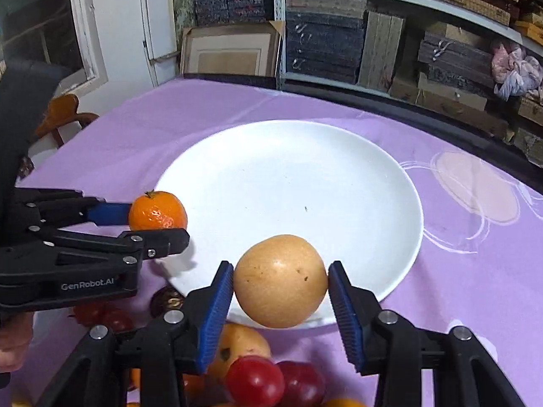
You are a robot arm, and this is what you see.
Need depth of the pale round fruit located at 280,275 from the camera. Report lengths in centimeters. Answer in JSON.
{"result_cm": 10.5}
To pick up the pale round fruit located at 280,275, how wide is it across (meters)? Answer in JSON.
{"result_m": 0.043}
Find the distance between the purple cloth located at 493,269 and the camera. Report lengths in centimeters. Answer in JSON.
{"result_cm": 19.9}
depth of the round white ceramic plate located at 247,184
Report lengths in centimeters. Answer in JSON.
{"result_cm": 28.5}
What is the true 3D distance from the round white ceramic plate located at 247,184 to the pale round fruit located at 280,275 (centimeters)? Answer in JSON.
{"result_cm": 19.1}
